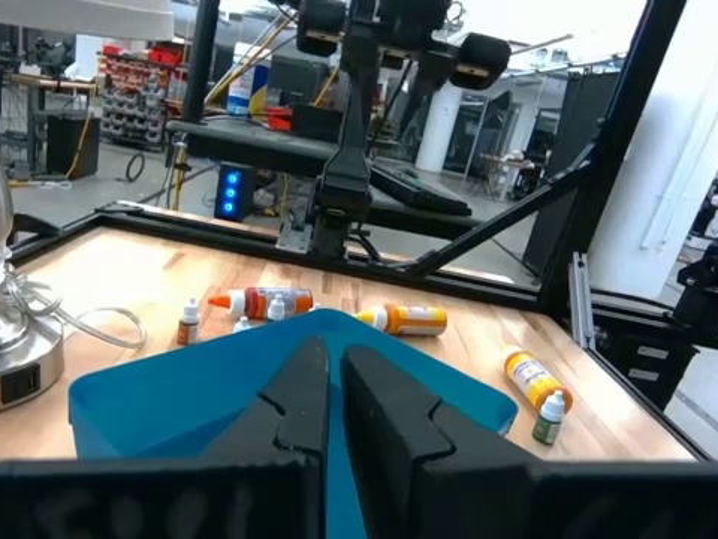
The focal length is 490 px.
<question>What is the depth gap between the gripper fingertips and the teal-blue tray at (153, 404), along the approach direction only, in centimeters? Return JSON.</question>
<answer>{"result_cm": 18.6}</answer>
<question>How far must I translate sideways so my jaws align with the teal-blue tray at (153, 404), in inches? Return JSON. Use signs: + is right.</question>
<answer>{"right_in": -4.3}</answer>
